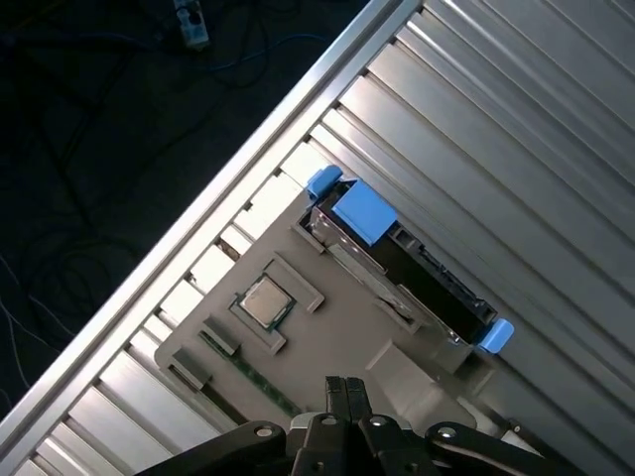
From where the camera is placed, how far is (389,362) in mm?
300

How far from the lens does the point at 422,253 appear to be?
0.621ft

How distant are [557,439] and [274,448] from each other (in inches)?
13.57

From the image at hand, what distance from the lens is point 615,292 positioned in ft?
1.140

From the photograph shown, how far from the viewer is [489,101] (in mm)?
351

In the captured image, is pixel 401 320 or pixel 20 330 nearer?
pixel 401 320

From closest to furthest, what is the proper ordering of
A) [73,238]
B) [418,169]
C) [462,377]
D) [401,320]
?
[401,320]
[462,377]
[418,169]
[73,238]

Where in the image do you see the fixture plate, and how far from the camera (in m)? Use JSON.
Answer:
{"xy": [327, 347], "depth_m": 0.331}

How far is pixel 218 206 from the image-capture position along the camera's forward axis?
1.126 feet

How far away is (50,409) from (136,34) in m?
1.145

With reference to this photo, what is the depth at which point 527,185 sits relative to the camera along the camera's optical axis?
1.144ft

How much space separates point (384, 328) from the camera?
33.4cm

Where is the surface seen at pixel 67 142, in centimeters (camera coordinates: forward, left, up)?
(112.4, 72.3, 29.3)

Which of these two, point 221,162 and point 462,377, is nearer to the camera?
point 462,377

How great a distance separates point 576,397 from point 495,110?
26.5cm

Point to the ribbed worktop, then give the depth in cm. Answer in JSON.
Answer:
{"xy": [516, 119], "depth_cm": 35.1}

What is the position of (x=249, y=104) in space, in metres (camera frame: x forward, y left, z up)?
(1.161, 0.202, 0.411)

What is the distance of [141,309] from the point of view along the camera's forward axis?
13.27 inches

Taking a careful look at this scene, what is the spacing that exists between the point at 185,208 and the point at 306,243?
35.12 inches

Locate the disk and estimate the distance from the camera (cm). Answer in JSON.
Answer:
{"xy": [427, 279], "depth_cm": 18.9}
